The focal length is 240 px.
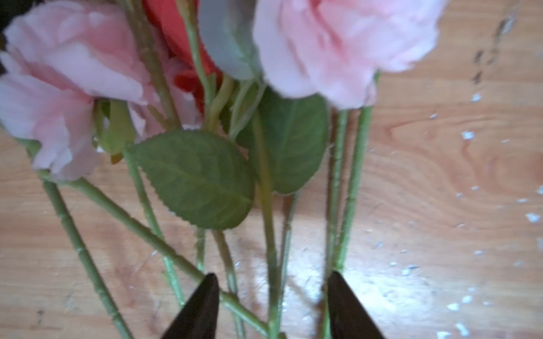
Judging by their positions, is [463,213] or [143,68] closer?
[143,68]

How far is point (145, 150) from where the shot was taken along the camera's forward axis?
9.0 cm

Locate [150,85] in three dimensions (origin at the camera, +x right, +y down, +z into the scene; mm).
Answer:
(-49, -32, 93)

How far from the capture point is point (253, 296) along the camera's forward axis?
14.5cm

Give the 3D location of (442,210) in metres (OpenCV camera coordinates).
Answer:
(0.094, 0.020, 0.132)

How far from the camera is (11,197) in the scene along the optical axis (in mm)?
143

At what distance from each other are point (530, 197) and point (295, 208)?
0.126 m

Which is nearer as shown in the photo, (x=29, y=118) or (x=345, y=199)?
(x=29, y=118)

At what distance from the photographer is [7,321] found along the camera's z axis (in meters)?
0.156

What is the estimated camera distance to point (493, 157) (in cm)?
12.6

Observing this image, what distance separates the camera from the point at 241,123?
9.6 centimetres

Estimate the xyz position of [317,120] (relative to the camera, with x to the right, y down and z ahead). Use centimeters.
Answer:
(2.0, -2.0, 9.9)

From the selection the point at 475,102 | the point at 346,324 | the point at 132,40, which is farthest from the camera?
the point at 475,102

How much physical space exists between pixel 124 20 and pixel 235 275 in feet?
0.429

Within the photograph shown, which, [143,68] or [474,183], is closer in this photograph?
[143,68]

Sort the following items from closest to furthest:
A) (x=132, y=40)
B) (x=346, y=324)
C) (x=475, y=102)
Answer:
(x=346, y=324)
(x=132, y=40)
(x=475, y=102)

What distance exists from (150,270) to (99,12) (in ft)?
0.418

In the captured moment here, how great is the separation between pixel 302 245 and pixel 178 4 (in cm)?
12.2

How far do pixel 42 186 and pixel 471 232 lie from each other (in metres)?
0.247

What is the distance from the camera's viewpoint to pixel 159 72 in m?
0.095

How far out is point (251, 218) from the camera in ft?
0.451

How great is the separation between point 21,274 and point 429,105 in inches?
10.07

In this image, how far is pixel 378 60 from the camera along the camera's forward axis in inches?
2.59
